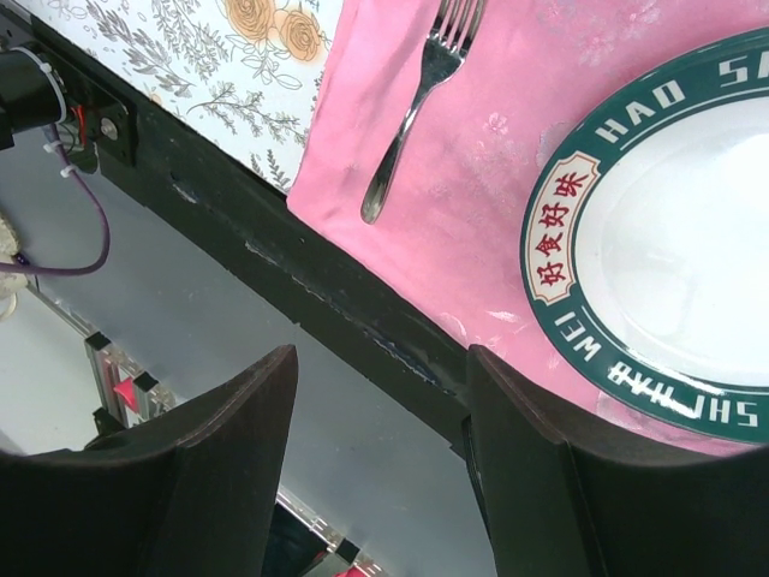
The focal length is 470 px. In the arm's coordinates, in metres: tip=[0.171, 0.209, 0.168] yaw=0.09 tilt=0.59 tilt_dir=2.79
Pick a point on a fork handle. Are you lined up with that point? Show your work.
Fork handle: pixel (377, 191)
Where the gripper would land: (528, 187)
Error right in the image: about -0.095 m
Error up in the image: about -0.025 m
Image right, in the arm's axes = (cos(yaw), sin(yaw)) = (cos(0.09), sin(0.09)) = (0.996, 0.090)
Image up, in the arm's axes = (-sin(yaw), cos(yaw)) = (-0.090, 0.996)
Move = error right * image right + error up * image up = -0.095 * (0.996, 0.090) + (-0.025) * (-0.090, 0.996) = (-0.092, -0.033) m
New position = tip + move = (0.171, 0.209) + (-0.092, -0.033) = (0.079, 0.176) m
Length of the move = sqrt((-0.092)^2 + (-0.033)^2) = 0.098 m
Lined up (within 0.02 m)? 0.098 >= 0.02, so no
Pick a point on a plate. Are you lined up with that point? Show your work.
Plate: pixel (644, 243)
Where the gripper would land: (528, 187)
Error right in the image: about 0.063 m
Error up in the image: about -0.017 m
Image right, in the arm's axes = (cos(yaw), sin(yaw)) = (cos(0.09), sin(0.09)) = (0.996, 0.090)
Image up, in the arm's axes = (-sin(yaw), cos(yaw)) = (-0.090, 0.996)
Move = error right * image right + error up * image up = 0.063 * (0.996, 0.090) + (-0.017) * (-0.090, 0.996) = (0.064, -0.011) m
New position = tip + move = (0.171, 0.209) + (0.064, -0.011) = (0.235, 0.198) m
Length of the move = sqrt(0.064^2 + (-0.011)^2) = 0.065 m
Lined up (within 0.02 m)? 0.065 >= 0.02, so no
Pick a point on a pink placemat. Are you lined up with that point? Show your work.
Pink placemat: pixel (548, 59)
Where the gripper would land: (528, 187)
Error right in the image: about 0.000 m
Error up in the image: about 0.062 m
Image right, in the arm's axes = (cos(yaw), sin(yaw)) = (cos(0.09), sin(0.09)) = (0.996, 0.090)
Image up, in the arm's axes = (-sin(yaw), cos(yaw)) = (-0.090, 0.996)
Move = error right * image right + error up * image up = 0.000 * (0.996, 0.090) + 0.062 * (-0.090, 0.996) = (-0.006, 0.062) m
New position = tip + move = (0.171, 0.209) + (-0.006, 0.062) = (0.165, 0.271) m
Length of the move = sqrt((-0.006)^2 + 0.062^2) = 0.062 m
Lined up (within 0.02 m)? 0.062 >= 0.02, so no
